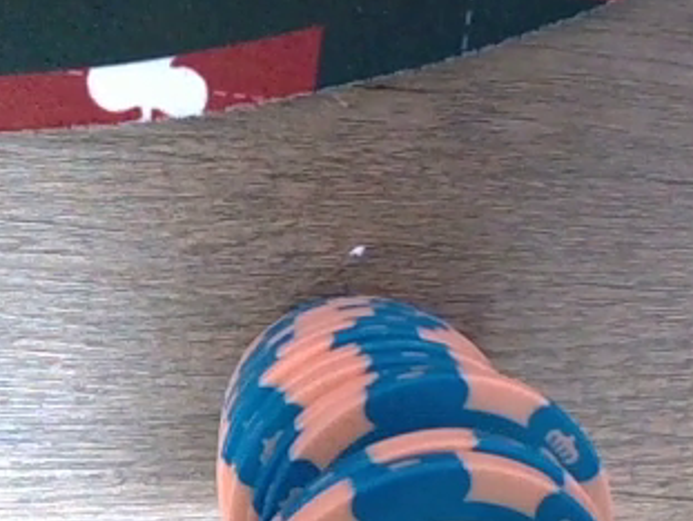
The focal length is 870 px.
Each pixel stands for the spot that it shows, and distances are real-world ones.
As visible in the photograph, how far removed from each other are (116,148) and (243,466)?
2.01 inches

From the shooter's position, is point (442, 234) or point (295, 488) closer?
point (295, 488)

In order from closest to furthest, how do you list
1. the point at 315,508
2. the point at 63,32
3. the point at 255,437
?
the point at 315,508 < the point at 255,437 < the point at 63,32

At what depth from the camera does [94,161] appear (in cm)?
12.5

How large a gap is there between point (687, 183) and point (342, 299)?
56mm

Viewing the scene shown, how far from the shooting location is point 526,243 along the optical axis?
0.131 metres

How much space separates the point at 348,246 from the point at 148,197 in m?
0.029

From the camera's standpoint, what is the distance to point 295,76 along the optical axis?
0.398 feet

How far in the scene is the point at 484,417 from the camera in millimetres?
91

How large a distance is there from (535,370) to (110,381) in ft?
0.212

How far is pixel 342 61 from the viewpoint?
121 millimetres

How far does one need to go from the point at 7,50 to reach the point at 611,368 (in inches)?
3.90

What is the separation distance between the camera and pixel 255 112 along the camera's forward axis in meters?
0.125

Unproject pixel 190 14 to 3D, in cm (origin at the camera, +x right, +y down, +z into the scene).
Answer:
(-2.1, -3.3, 11.9)

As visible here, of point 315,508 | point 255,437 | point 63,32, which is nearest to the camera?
point 315,508

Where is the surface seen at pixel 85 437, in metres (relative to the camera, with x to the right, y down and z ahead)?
(-0.039, 0.027, 0.132)

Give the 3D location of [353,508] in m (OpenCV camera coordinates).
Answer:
(0.001, 0.022, 0.076)

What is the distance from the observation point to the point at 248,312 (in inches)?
5.12

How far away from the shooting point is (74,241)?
0.127 metres

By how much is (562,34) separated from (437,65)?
0.062 ft

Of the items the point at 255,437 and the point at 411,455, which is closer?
the point at 411,455

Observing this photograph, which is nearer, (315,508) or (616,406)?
(315,508)

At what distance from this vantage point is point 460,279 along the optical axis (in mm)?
131
